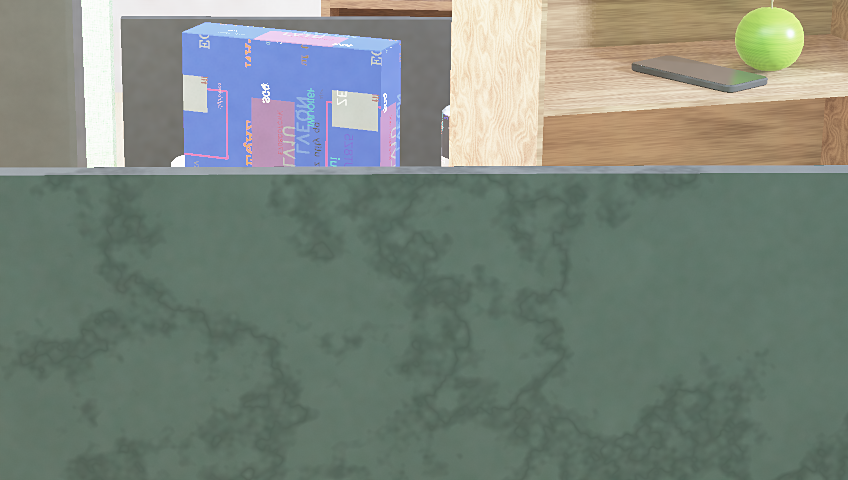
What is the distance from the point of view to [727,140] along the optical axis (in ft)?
8.021

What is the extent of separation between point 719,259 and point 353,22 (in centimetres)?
144.3

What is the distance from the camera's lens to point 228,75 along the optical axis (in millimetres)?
2053

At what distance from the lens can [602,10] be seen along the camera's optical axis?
2344 millimetres

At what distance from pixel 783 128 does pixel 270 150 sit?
706 millimetres

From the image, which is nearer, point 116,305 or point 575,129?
point 116,305

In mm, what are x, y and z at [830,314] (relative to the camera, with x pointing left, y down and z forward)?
(-292, 53, 1496)

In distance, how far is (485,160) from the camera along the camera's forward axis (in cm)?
222.4

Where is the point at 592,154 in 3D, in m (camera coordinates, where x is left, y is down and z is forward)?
(-0.193, -0.098, 2.393)

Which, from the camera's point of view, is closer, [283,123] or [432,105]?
[283,123]

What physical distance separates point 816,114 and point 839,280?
3.329ft

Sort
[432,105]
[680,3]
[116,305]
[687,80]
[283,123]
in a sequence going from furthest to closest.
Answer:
1. [432,105]
2. [680,3]
3. [687,80]
4. [283,123]
5. [116,305]

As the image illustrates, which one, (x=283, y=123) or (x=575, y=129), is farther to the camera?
(x=575, y=129)

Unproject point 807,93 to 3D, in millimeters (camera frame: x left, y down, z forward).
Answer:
(-397, -152, 2160)

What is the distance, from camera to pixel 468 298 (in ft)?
4.831

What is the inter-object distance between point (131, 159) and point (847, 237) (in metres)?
1.580

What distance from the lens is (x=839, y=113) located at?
2.442m

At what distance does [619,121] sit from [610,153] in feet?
0.126

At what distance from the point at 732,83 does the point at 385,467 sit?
2.649 feet

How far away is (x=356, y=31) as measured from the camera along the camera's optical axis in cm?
285.6

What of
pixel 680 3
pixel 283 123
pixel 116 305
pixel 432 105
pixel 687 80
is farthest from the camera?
pixel 432 105

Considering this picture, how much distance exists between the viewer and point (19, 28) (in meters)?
3.860

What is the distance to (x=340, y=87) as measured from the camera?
2.014 metres
